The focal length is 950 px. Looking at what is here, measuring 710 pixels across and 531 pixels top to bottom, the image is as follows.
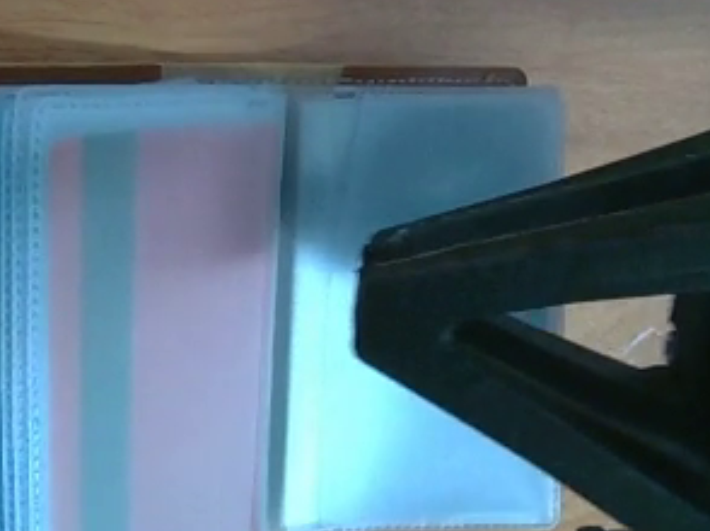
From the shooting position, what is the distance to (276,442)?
0.185 meters

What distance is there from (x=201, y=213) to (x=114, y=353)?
0.028 m

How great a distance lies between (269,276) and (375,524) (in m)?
0.061

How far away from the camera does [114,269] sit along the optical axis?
0.142 meters

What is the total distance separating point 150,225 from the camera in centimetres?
14.7

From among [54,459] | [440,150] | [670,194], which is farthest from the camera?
[440,150]

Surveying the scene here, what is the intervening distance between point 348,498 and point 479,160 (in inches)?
2.87

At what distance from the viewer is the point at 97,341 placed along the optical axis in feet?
0.464

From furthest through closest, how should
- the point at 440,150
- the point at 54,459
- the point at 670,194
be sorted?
the point at 440,150, the point at 670,194, the point at 54,459

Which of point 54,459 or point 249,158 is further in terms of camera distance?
point 249,158

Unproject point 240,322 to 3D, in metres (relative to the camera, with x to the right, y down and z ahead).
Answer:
(-0.021, 0.010, 0.170)

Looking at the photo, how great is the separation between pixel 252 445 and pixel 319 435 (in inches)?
0.64

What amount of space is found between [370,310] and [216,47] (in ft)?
0.186

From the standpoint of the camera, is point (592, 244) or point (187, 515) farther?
point (187, 515)

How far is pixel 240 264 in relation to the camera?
0.549ft

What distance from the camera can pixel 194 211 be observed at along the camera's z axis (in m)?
0.155

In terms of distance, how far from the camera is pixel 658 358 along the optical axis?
14.70 inches

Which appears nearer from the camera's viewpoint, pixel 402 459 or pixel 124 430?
pixel 124 430

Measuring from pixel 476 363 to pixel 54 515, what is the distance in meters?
0.070

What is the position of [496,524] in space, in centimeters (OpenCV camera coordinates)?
(2.9, 5.5, 20.9)

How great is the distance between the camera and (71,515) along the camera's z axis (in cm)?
14.2

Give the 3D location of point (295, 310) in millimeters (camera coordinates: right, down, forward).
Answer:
(-12, 8, 180)

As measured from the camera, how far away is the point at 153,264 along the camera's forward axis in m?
0.149
